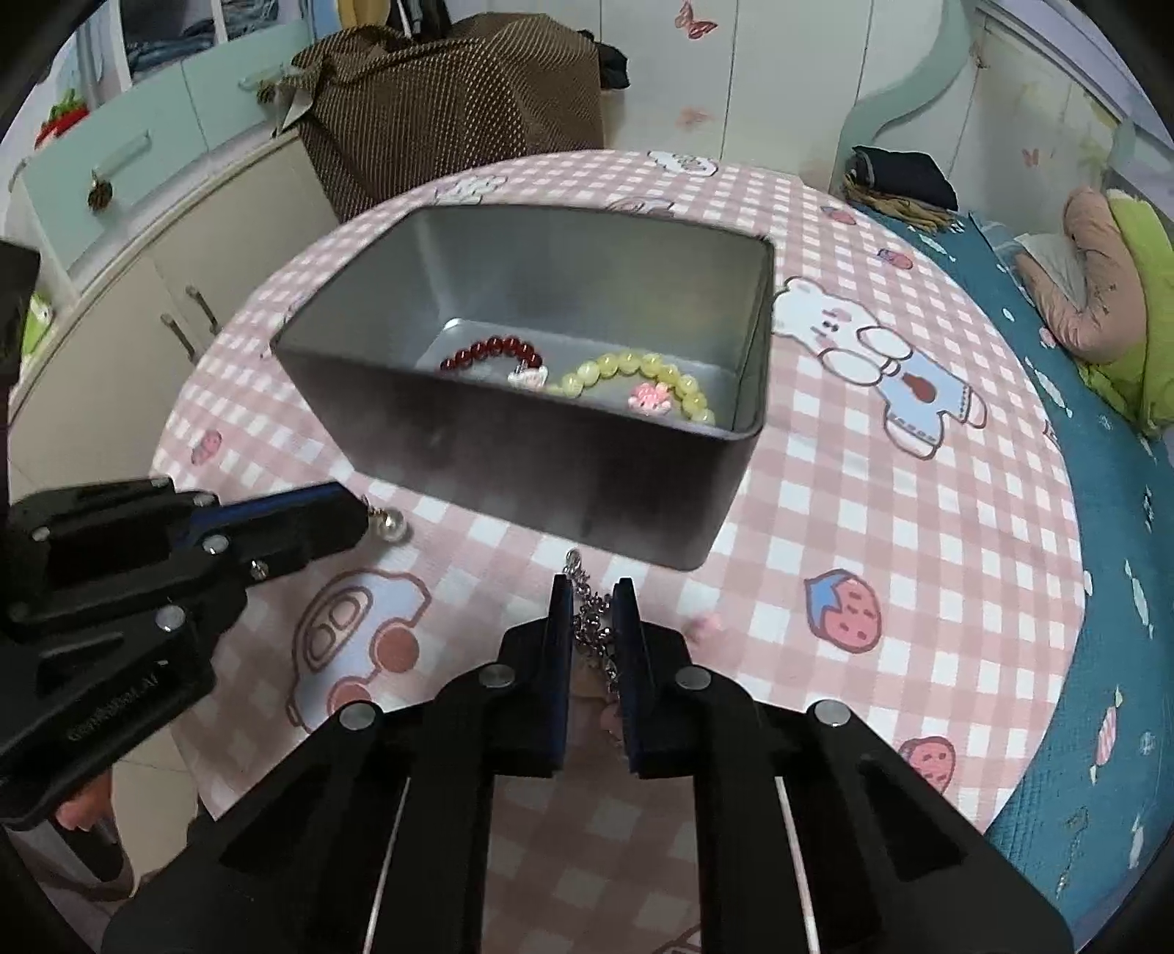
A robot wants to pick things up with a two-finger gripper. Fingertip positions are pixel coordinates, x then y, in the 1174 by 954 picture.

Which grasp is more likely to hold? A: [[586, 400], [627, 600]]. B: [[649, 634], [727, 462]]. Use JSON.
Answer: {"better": "A", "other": "finger_hits_object"}

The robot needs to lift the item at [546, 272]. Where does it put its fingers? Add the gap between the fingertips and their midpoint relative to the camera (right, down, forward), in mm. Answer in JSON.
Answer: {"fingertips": [[701, 374], [792, 388]], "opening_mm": 30, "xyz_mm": [50, -30, 132]}

